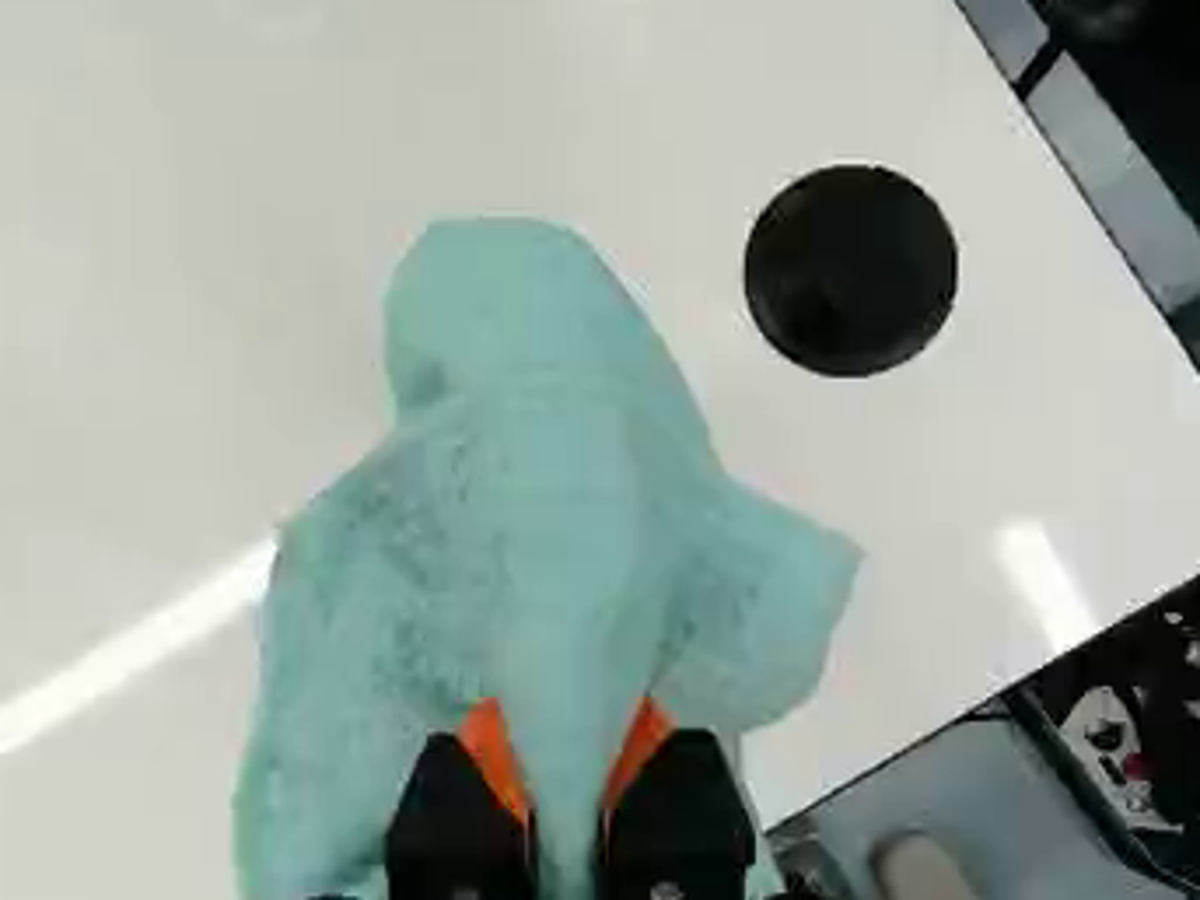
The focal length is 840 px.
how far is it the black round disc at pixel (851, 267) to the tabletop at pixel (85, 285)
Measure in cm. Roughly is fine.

About 34 cm apart.

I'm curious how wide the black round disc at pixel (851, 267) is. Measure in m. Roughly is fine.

It's about 0.09 m across.

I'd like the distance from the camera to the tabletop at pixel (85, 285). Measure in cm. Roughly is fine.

Approximately 38 cm.

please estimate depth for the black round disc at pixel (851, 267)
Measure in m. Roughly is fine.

It's 0.35 m away.

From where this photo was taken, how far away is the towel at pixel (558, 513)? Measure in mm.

It's about 153 mm away.

